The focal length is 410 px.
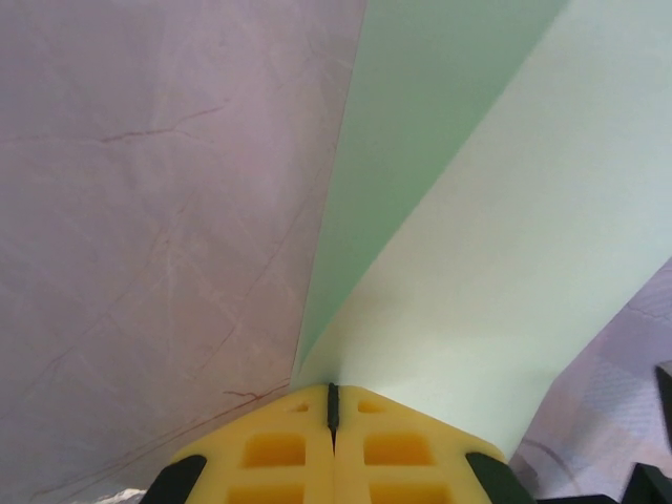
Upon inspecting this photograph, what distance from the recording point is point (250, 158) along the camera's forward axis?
0.066 metres

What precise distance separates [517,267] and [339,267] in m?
0.055

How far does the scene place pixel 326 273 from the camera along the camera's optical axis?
81mm

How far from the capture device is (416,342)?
9.8 cm

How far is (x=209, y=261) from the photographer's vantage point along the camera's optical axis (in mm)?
68

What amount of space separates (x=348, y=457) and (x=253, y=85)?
0.189 ft

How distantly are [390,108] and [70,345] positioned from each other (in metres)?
0.065

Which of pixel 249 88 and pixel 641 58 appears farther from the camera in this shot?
pixel 641 58

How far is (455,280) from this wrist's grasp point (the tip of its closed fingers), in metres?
0.041

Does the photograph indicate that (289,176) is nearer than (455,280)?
Yes

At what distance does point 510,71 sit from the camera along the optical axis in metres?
0.085

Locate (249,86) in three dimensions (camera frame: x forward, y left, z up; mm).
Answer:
(62, 12, 25)

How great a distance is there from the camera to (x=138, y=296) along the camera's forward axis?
0.063 meters

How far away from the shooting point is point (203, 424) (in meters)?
0.078

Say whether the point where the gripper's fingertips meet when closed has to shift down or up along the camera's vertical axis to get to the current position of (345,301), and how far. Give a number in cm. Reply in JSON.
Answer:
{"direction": "up", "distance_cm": 2.5}

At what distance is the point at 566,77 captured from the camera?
0.304ft

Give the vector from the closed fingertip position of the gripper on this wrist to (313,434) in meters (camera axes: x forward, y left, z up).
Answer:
(-0.024, 0.004, 0.005)

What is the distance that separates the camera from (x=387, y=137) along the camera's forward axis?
7.6 cm

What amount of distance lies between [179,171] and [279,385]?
4.8cm

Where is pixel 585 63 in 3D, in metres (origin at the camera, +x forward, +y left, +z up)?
(0.094, -0.059, 0.044)

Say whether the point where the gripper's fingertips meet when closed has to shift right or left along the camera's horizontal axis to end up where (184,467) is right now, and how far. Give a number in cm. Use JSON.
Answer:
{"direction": "left", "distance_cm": 2.2}

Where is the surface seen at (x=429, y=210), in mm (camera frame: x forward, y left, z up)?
(86, -21, 9)

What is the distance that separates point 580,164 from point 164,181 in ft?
0.333

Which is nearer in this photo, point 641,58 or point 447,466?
point 447,466

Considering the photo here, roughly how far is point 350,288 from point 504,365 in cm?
7.1
